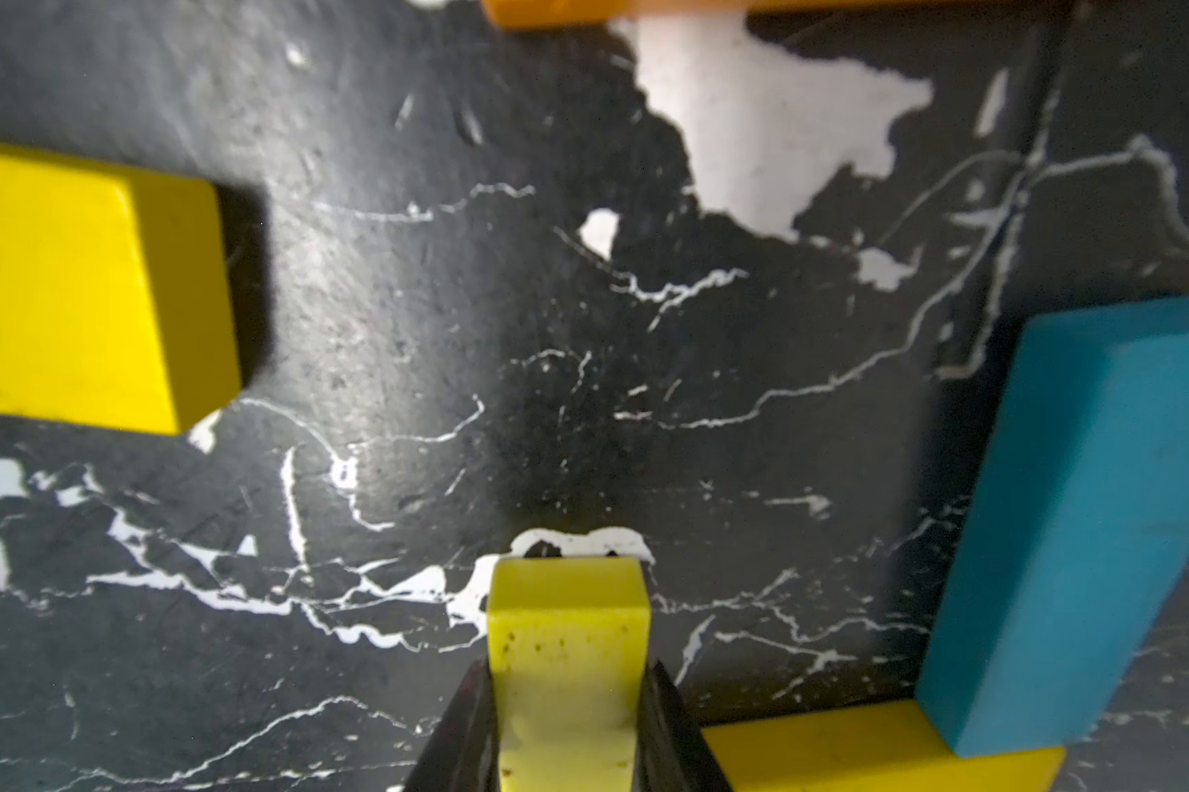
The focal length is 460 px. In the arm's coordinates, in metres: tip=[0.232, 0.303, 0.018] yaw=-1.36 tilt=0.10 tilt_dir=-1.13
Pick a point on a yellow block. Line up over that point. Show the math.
Yellow block: at (77, 273)
Where the gripper would land: (574, 682)
Offset right in the picture ≈ -0.056 m
Offset up in the picture ≈ 0.077 m
Picture right, in the arm's axes = (cos(yaw), sin(yaw)) = (cos(-1.36), sin(-1.36)) = (0.209, -0.978)
Picture up, in the arm's axes = (-sin(yaw), cos(yaw)) = (0.978, 0.209)
Move = offset right × picture right + offset up × picture up = -0.056 × (0.209, -0.978) + 0.077 × (0.978, 0.209) = (0.064, 0.071) m
Target = tip + move = (0.232, 0.303) + (0.064, 0.071) = (0.296, 0.374) m
Distance to move = √(0.064² + 0.071²) = 0.096 m
Lined up to begin with (within 0.02 m)? 0.096 ≥ 0.02, so no
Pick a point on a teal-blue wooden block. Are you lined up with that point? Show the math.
Teal-blue wooden block: at (1111, 363)
Where the gripper would land: (574, 682)
Offset right in the picture ≈ 0.073 m
Offset up in the picture ≈ 0.065 m
Picture right, in the arm's axes = (cos(yaw), sin(yaw)) = (cos(-1.36), sin(-1.36)) = (0.209, -0.978)
Picture up, in the arm's axes = (-sin(yaw), cos(yaw)) = (0.978, 0.209)
Move = offset right × picture right + offset up × picture up = 0.073 × (0.209, -0.978) + 0.065 × (0.978, 0.209) = (0.079, -0.058) m
Target = tip + move = (0.232, 0.303) + (0.079, -0.058) = (0.311, 0.245) m
Distance to move = √(0.079² + (-0.058)²) = 0.098 m
Lined up (within 0.02 m)? 0.098 ≥ 0.02, so no
